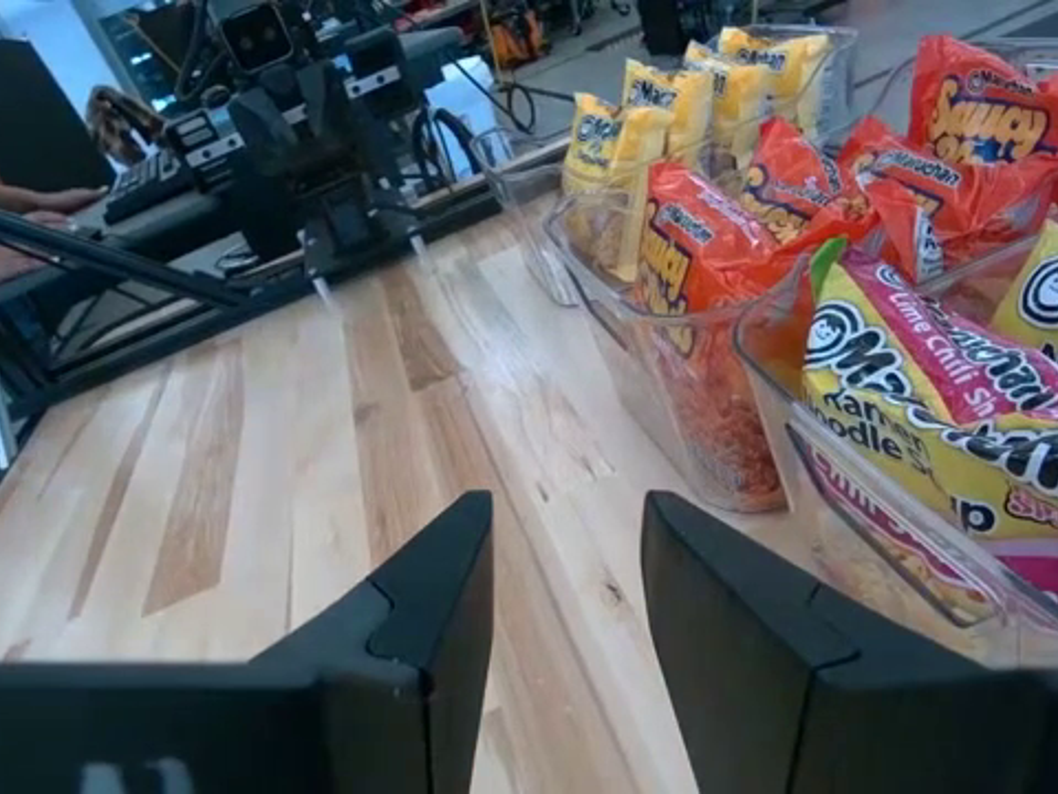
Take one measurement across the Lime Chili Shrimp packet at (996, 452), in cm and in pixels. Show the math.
Physical span ~ 4.5 cm
Endpoints: (957, 523), (1047, 361)
Span in pixels = sqrt((1047 - 957)**2 + (523 - 361)**2) = 185 px
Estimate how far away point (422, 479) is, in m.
0.397
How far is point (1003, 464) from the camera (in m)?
0.149
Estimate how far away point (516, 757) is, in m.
0.248
